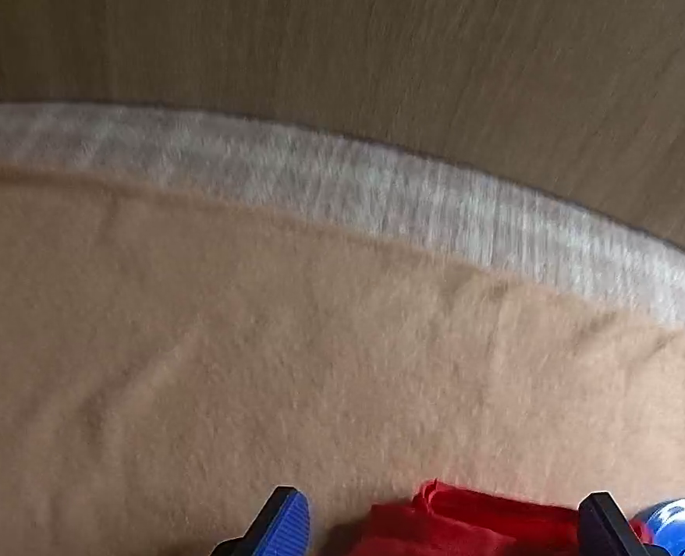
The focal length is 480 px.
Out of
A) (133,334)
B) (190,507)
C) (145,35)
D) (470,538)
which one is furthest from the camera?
(145,35)

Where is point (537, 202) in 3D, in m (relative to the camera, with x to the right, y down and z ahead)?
(0.087, -0.037, 0.205)

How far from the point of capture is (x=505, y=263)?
18.5 centimetres

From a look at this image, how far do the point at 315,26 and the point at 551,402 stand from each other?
16.9 cm

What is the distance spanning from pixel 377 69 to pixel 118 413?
0.511ft

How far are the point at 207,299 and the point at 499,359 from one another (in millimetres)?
106

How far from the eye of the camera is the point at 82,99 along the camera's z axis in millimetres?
211

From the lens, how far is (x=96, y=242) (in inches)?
6.92

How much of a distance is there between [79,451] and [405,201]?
6.09 inches

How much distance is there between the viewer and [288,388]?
0.151 metres

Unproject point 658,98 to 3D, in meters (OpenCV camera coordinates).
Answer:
(0.119, -0.079, 0.152)

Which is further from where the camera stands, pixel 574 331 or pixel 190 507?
pixel 574 331

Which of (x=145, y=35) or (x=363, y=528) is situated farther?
(x=145, y=35)

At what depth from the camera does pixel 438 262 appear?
0.593 ft

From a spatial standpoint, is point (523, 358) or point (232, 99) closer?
point (523, 358)

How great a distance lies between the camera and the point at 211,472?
0.136 m

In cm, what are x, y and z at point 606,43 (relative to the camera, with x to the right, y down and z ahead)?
(9.1, -9.4, 14.5)

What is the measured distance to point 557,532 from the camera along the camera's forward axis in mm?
100

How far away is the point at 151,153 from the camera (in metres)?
0.202

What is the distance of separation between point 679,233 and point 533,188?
80mm

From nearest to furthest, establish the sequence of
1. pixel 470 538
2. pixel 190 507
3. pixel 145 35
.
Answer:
pixel 470 538 → pixel 190 507 → pixel 145 35

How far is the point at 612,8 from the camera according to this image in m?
0.135

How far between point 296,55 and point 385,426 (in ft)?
0.481
